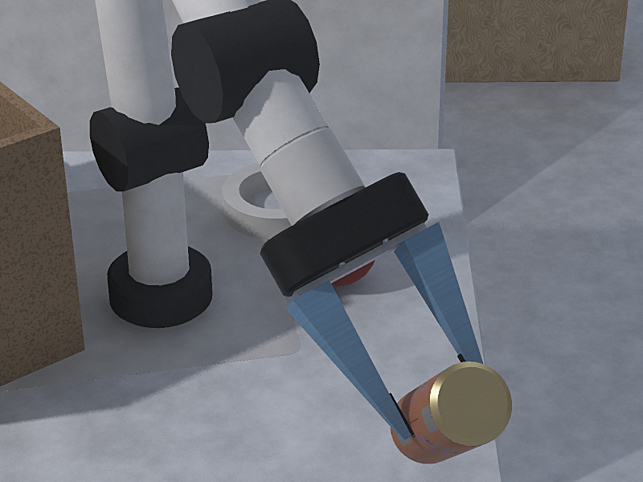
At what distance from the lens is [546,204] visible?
331.2 cm

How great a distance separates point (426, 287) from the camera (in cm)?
105.2

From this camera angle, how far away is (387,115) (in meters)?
2.014

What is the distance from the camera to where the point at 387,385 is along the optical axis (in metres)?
1.313

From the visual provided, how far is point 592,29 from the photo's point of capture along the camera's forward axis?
369.6 cm

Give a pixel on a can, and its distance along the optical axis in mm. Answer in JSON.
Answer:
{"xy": [454, 413], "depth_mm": 975}

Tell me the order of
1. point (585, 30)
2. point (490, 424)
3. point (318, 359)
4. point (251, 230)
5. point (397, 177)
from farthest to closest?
point (585, 30)
point (251, 230)
point (318, 359)
point (397, 177)
point (490, 424)

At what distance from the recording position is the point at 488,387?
0.982 metres

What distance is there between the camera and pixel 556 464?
2626 mm

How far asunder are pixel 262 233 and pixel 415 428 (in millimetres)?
504

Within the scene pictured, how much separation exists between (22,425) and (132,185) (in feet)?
0.708

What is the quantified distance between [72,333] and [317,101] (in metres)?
0.741

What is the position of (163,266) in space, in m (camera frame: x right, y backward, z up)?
(-0.138, -1.366, -0.022)

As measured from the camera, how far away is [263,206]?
5.084ft

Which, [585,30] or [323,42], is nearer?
[323,42]

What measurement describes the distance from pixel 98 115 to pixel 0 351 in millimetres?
212

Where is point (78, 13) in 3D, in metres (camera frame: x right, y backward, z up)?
(-0.300, -1.935, 0.281)

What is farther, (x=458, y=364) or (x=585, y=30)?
(x=585, y=30)
